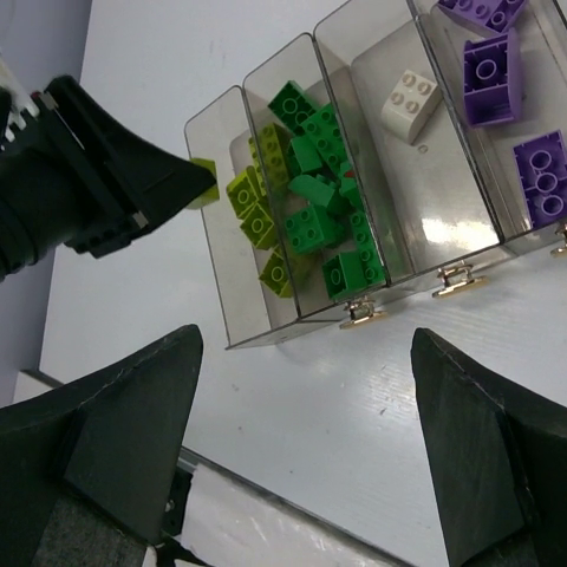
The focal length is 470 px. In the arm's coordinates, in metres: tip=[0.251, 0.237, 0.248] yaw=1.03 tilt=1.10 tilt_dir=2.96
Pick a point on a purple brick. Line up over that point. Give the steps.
Purple brick: at (549, 188)
Where the gripper would land: (498, 337)
Gap right in the picture ≈ 0.042 m
Gap up in the picture ≈ 0.101 m
Picture right, in the arm's axes = (cos(yaw), sin(yaw)) = (cos(1.03), sin(1.03)) = (0.515, 0.857)
Picture up, in the arm's axes = (-sin(yaw), cos(yaw)) = (-0.857, 0.515)
Move = gap right · picture right + gap up · picture up = 0.042 · (0.515, 0.857) + 0.101 · (-0.857, 0.515) = (-0.065, 0.088) m
New position = tip + move = (0.251, 0.237) + (-0.065, 0.088) = (0.186, 0.325) m
Length of the move = √((-0.065)² + 0.088²) = 0.109 m
Lined up before moving (within 0.02 m)? 0.109 ≥ 0.02, so no
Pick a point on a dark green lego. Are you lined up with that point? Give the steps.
Dark green lego: at (292, 105)
Where the gripper would land: (498, 337)
Gap right in the picture ≈ -0.165 m
Gap up in the picture ≈ 0.210 m
Picture right, in the arm's axes = (cos(yaw), sin(yaw)) = (cos(1.03), sin(1.03)) = (0.515, 0.857)
Picture up, in the arm's axes = (-sin(yaw), cos(yaw)) = (-0.857, 0.515)
Move = gap right · picture right + gap up · picture up = -0.165 · (0.515, 0.857) + 0.210 · (-0.857, 0.515) = (-0.265, -0.033) m
New position = tip + move = (0.251, 0.237) + (-0.265, -0.033) = (-0.014, 0.204) m
Length of the move = √((-0.265)² + (-0.033)²) = 0.267 m
Lined up (within 0.02 m)? 0.267 ≥ 0.02, so no
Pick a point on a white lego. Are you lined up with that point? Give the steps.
White lego: at (415, 97)
Where the gripper would land: (498, 337)
Gap right in the picture ≈ -0.048 m
Gap up in the picture ≈ 0.187 m
Picture right, in the arm's axes = (cos(yaw), sin(yaw)) = (cos(1.03), sin(1.03)) = (0.515, 0.857)
Picture up, in the arm's axes = (-sin(yaw), cos(yaw)) = (-0.857, 0.515)
Move = gap right · picture right + gap up · picture up = -0.048 · (0.515, 0.857) + 0.187 · (-0.857, 0.515) = (-0.185, 0.055) m
New position = tip + move = (0.251, 0.237) + (-0.185, 0.055) = (0.066, 0.292) m
Length of the move = √((-0.185)² + 0.055²) = 0.193 m
Lined up (within 0.02 m)? 0.193 ≥ 0.02, so no
